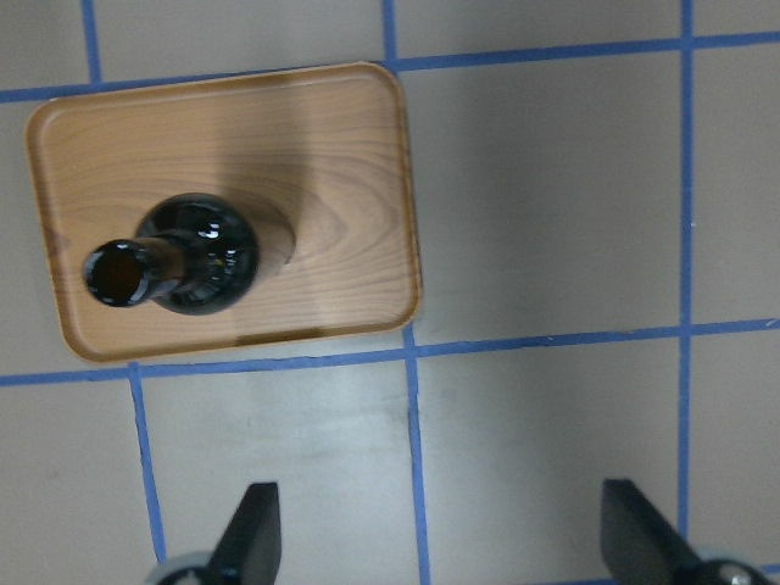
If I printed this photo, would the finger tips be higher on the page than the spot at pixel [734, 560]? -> Yes.
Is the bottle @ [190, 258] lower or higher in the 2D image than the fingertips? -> Higher.
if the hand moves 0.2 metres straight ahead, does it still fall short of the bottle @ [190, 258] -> No.
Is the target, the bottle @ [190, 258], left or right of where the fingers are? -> Left.
